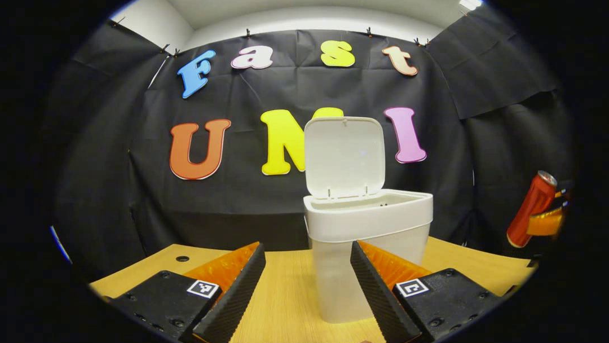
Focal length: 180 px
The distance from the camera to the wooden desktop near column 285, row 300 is 0.29 m.
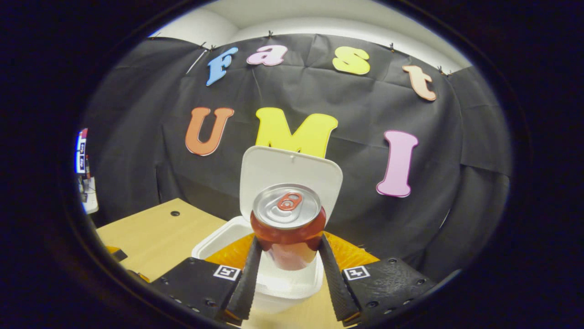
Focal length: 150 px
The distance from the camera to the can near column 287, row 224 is 0.09 m.
